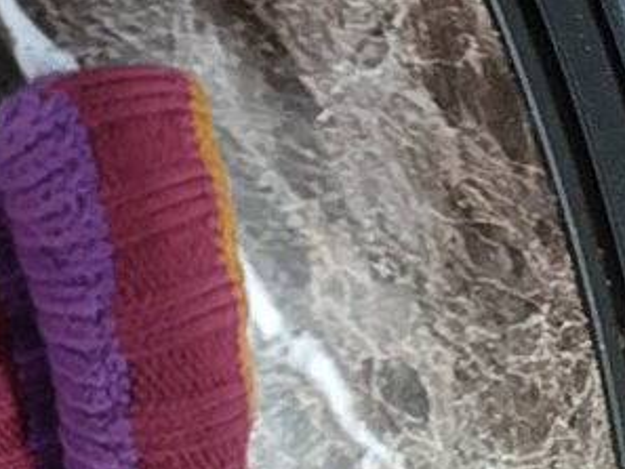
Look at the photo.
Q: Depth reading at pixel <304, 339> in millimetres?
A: 118 millimetres
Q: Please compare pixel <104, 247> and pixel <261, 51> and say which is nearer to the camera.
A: pixel <104, 247>
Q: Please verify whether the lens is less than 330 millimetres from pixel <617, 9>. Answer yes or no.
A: yes
